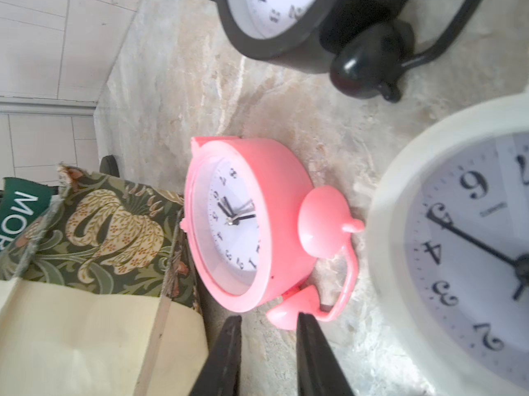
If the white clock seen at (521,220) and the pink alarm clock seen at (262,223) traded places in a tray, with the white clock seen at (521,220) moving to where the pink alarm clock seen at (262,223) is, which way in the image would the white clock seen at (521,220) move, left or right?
left

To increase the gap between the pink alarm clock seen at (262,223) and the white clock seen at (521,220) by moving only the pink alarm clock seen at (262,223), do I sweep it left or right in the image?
left

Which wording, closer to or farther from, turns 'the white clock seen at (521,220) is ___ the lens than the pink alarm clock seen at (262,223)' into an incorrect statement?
farther from

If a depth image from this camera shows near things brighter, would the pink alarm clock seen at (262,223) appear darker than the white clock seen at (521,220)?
yes

